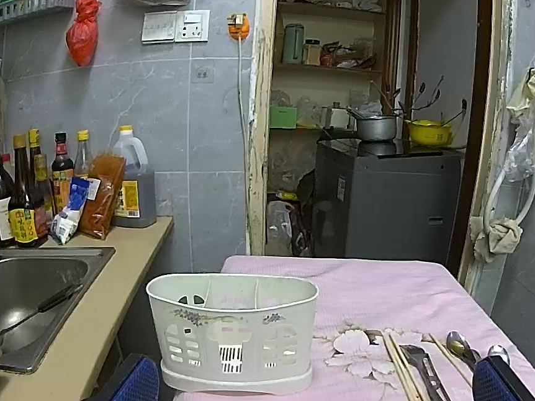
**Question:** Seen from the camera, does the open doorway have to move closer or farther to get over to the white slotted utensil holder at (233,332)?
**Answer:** closer

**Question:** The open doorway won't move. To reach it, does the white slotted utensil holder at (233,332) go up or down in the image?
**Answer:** up

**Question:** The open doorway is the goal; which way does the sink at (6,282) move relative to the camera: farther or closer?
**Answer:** farther

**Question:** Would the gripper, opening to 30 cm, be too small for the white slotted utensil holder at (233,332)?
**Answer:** nope

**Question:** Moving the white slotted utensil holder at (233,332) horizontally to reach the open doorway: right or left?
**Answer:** right

